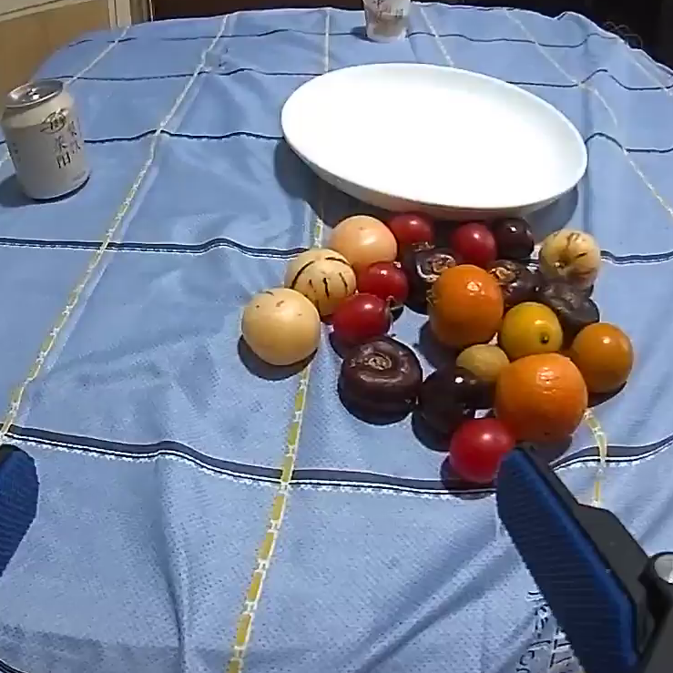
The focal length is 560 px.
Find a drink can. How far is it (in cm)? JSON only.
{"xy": [37, 120], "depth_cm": 40.1}
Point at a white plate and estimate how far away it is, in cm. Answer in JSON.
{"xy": [443, 140], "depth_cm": 46.4}
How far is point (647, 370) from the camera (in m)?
0.271
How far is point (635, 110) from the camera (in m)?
0.523
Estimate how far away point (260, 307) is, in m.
0.298
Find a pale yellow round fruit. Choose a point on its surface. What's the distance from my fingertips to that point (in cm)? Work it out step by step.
Where the fingertips would meet: at (264, 441), depth ≈ 13.1 cm
Pale yellow round fruit: at (280, 330), depth ≈ 29.2 cm
Ahead = object depth - fingertip depth = 29.2 - 13.1 = 16.1 cm
Right of the fingertips ≈ 0.8 cm
Down from the fingertips ≈ -1.7 cm
Distance = √(ahead² + right² + down²) = √(16.1² + 0.8² + (-1.7)²) = 16.2 cm
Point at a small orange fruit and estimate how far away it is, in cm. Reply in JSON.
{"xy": [538, 392], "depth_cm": 23.1}
